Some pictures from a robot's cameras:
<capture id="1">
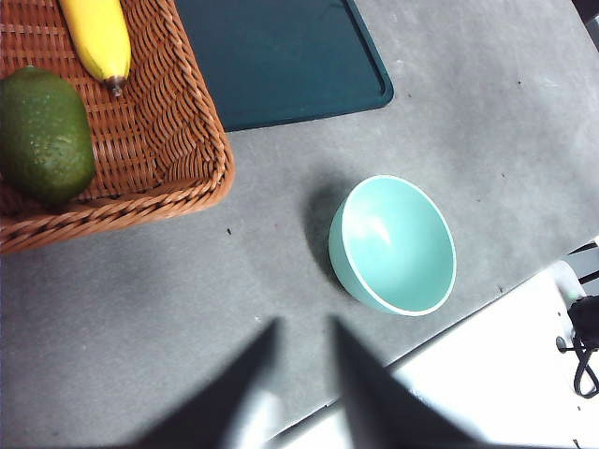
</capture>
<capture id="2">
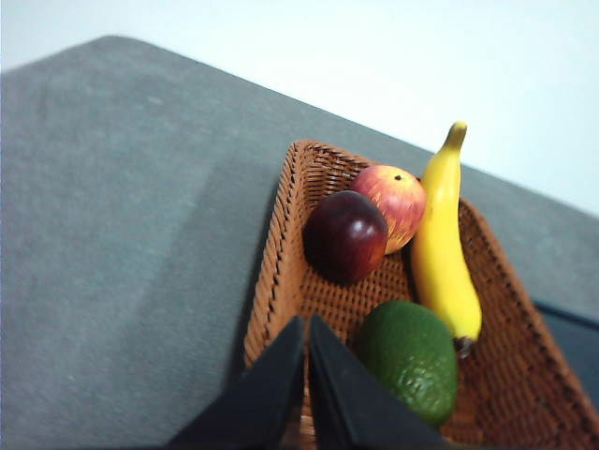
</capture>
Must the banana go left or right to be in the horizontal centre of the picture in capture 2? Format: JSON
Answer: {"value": "left"}
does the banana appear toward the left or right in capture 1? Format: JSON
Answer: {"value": "left"}
